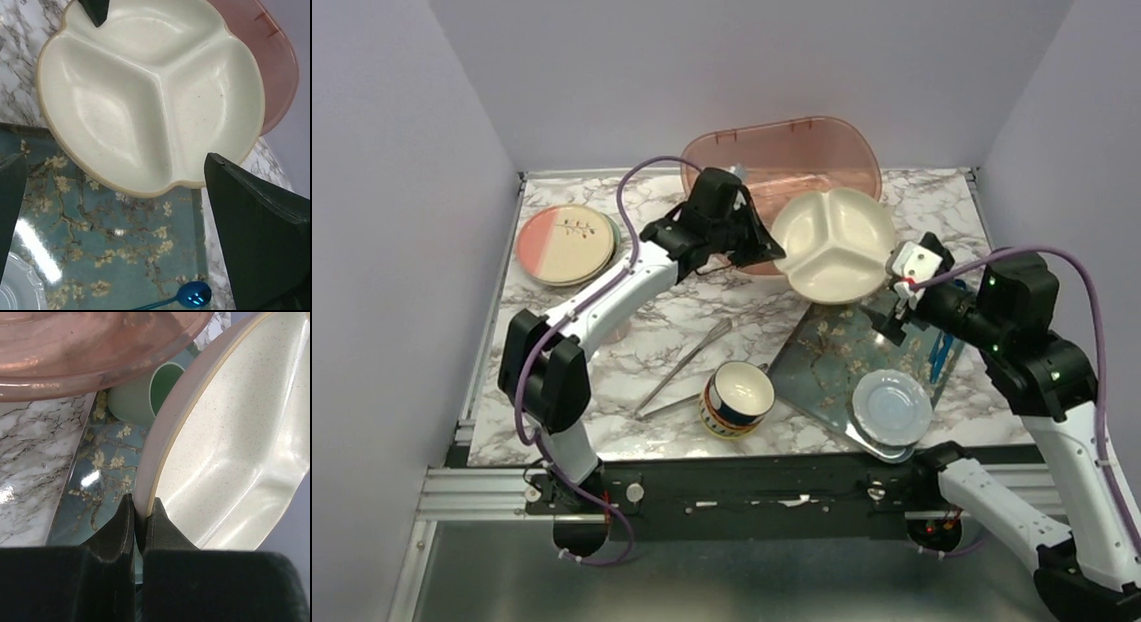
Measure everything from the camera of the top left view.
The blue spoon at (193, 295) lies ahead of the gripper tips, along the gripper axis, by 23 millimetres.
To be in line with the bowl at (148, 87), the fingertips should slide 26 millimetres right.
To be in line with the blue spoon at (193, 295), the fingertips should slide 111 millimetres right.
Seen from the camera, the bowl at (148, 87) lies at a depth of 283 millimetres.
